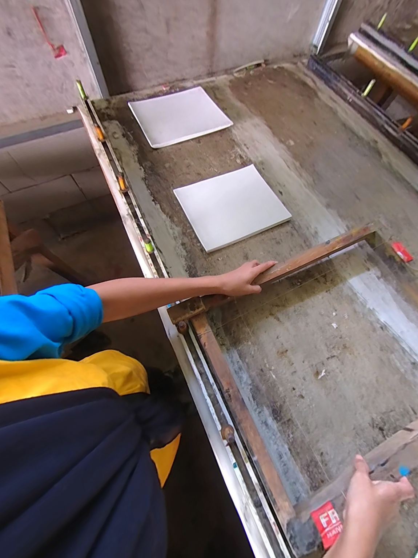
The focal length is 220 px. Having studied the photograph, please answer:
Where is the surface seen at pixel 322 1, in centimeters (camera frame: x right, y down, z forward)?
(60.1, -146.9, 115.1)

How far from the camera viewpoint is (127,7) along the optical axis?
0.810 metres

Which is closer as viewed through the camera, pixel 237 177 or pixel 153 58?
pixel 237 177

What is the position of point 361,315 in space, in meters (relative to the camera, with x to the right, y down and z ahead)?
(0.350, 0.084, 0.497)

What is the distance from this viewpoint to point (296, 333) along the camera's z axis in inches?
18.63

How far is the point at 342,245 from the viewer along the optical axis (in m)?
0.499

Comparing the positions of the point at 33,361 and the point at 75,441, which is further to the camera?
the point at 33,361

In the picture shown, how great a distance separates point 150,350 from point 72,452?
1.167 meters

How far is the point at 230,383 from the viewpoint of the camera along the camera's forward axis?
1.254 ft

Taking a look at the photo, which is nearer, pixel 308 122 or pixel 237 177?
pixel 237 177

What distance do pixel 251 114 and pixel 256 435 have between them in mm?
913

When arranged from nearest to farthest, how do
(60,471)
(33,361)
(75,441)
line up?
(60,471)
(75,441)
(33,361)

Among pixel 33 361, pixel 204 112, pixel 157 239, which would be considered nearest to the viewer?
pixel 33 361

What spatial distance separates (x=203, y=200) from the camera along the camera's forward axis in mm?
576

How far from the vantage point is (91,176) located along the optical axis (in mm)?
1183

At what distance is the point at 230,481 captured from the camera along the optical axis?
368 mm

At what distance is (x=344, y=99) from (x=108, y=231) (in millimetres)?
1434

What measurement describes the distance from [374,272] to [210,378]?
47.4 centimetres

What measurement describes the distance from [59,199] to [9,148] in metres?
0.305

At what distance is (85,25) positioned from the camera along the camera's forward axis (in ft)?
2.665

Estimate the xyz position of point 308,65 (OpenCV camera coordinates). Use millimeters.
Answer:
(409, -876, 892)

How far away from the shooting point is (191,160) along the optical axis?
64.2 cm

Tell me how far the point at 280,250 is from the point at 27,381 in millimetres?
522
